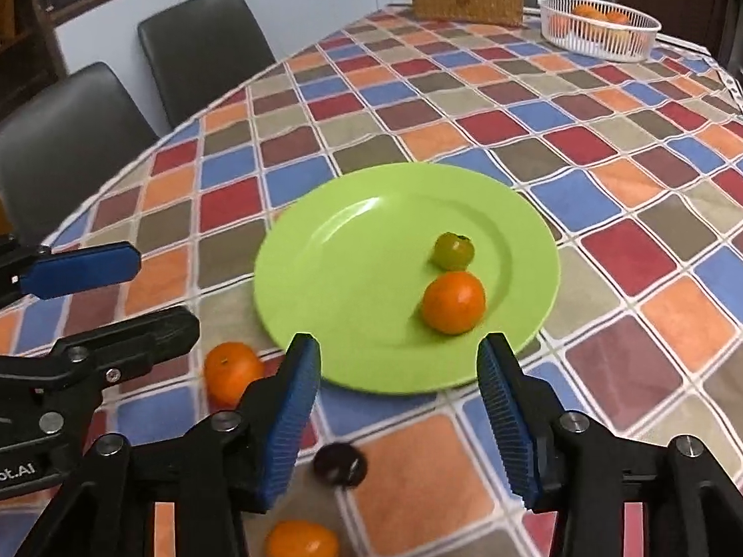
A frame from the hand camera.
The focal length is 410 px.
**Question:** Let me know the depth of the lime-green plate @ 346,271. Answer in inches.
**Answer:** 11.9 in

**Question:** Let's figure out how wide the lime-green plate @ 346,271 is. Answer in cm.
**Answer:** 21.3 cm

